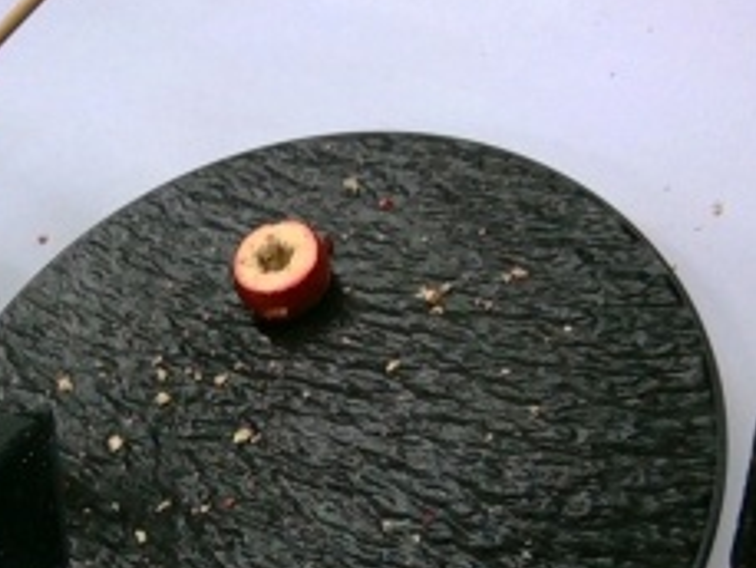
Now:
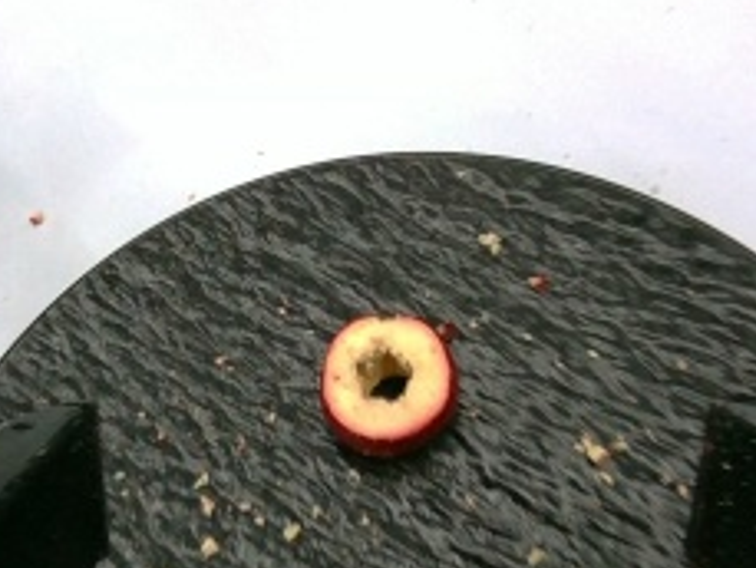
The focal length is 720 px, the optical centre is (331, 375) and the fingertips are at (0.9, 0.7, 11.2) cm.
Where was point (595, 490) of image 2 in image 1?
[432, 320]
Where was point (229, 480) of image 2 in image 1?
[177, 353]
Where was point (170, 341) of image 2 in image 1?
[135, 280]
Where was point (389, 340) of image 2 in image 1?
[278, 234]
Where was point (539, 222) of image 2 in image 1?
[384, 167]
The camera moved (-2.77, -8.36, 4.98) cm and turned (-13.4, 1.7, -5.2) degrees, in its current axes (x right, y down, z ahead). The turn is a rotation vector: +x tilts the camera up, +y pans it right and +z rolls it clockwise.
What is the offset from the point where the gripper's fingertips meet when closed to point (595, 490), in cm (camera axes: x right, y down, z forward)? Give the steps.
Match in image 1: (432, 320)
Lens distortion: small
Corrected for the turn = (432, 320) rotated by (13.4, -1.7, 5.2) degrees = (427, 154)
Disparity in y = 154 - 490 = -336 px
Pixels from centre = 154 - 375 = -221 px
Depth = (focal length * move down - pixels from centre * move ahead) / disparity = (720 * (-8.36) - (-221) * 4.98) / (-336) = (-6019.2 - (-1100.58)) / (-336) = -4918.62 / (-336) = 14.6 cm
Right of the camera = (x - centre x) * depth / focal length = (595 - 331) * 14.6 / 720 = 5.4 cm
Down from the camera = (y - centre y) * depth / focal length = (490 - 375) * 14.6 / 720 = 2.3 cm
From the fingertips = (right, down, depth) - fingertips = (5.4, 2.3, 14.6) - (0.9, 0.7, 11.2) = (4.5, 1.6, 3.4) cm
Between the fingers? no
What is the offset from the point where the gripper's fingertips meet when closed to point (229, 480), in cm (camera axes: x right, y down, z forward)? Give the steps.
Match in image 1: (177, 353)
Lens distortion: small
Corrected for the turn = (177, 353) rotated by (13.4, -1.7, 5.2) degrees = (159, 164)
Disparity in y = 164 - 480 = -316 px
Pixels from centre = 164 - 375 = -211 px
Depth = (focal length * move down - pixels from centre * move ahead) / disparity = (720 * (-8.36) - (-211) * 4.98) / (-316) = (-6019.2 - (-1050.78)) / (-316) = -4968.42 / (-316) = 15.7 cm
Right of the camera = (x - centre x) * depth / focal length = (229 - 331) * 15.7 / 720 = -2.2 cm
Down from the camera = (y - centre y) * depth / focal length = (480 - 375) * 15.7 / 720 = 2.3 cm
From the fingertips = (right, down, depth) - fingertips = (-2.2, 2.3, 15.7) - (0.9, 0.7, 11.2) = (-3.1, 1.6, 4.5) cm
Between the fingers? no
